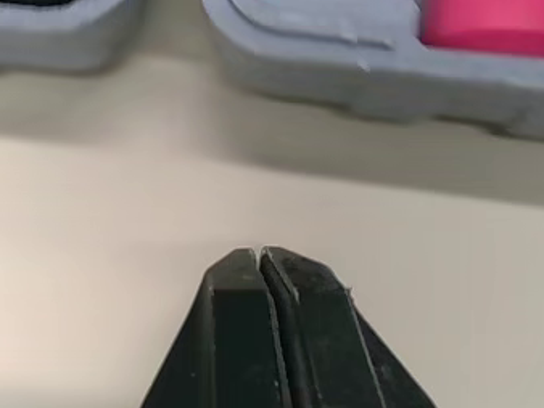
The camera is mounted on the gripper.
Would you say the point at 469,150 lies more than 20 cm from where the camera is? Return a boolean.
False
